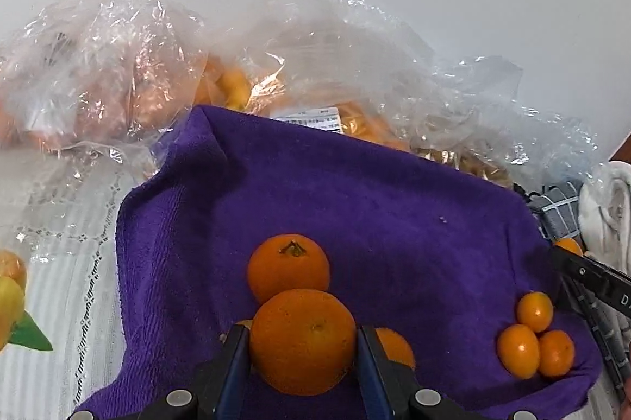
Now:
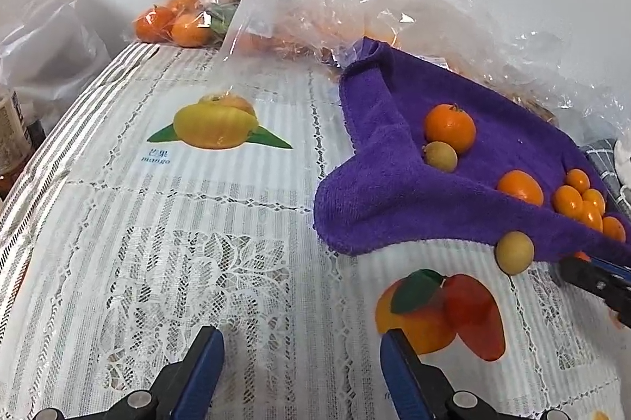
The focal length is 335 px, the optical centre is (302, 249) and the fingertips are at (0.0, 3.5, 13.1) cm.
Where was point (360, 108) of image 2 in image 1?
[136, 274]
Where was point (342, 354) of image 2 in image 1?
out of view
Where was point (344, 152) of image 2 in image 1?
[113, 351]
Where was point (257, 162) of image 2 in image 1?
[17, 376]
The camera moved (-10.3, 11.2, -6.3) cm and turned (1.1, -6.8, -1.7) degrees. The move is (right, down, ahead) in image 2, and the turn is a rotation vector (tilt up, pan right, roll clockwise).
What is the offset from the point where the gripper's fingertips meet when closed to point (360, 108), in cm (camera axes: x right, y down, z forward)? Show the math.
Same point in image 1: (136, 274)
Lens distortion: too large to triangulate
Estimated depth: about 21.3 cm
Right of the camera: about 3.9 cm
Down from the camera: about -9.7 cm
Offset = (right, down, depth) - fingertips = (3.9, -9.7, 21.3) - (0.0, 3.5, 13.1) = (3.9, -13.2, 8.2) cm
Between the fingers? no
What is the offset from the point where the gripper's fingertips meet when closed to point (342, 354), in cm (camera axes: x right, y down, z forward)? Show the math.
Same point in image 1: out of view, so can't triangulate
Estimated depth: about 13.2 cm
Right of the camera: about 1.6 cm
Down from the camera: about 4.3 cm
Offset = (right, down, depth) - fingertips = (1.6, 4.3, 13.2) - (0.0, 3.5, 13.1) = (1.6, 0.8, 0.1) cm
Between the fingers? yes
